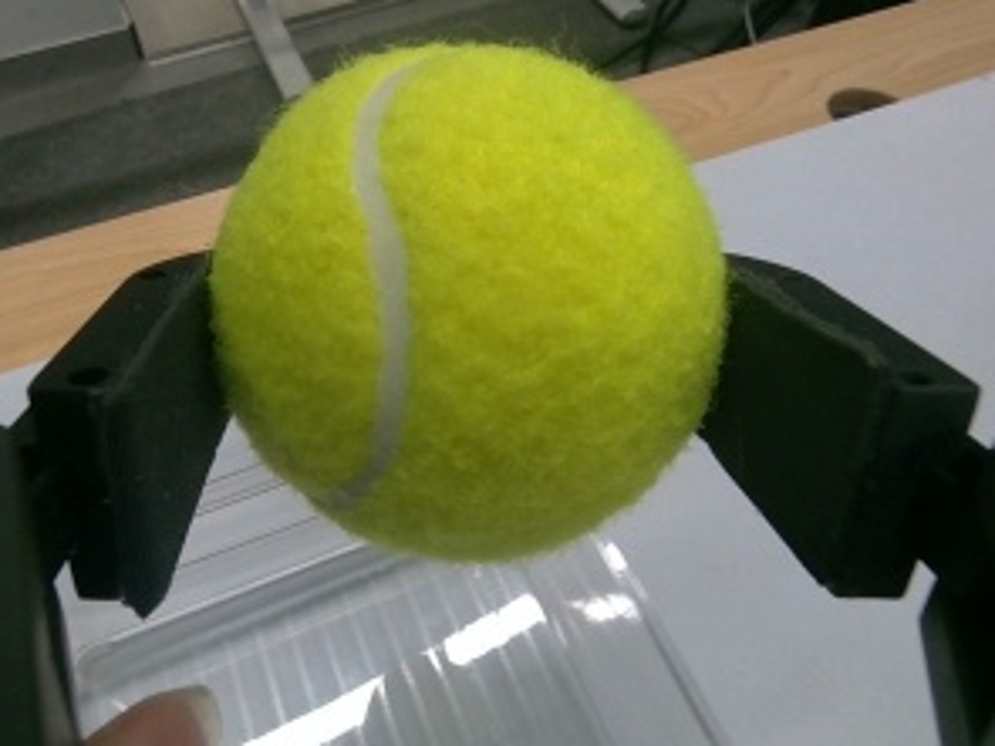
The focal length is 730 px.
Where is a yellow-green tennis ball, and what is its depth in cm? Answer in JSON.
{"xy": [467, 264], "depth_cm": 7.9}
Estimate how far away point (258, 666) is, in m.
0.24
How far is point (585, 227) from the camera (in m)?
0.08
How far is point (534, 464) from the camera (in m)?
0.09
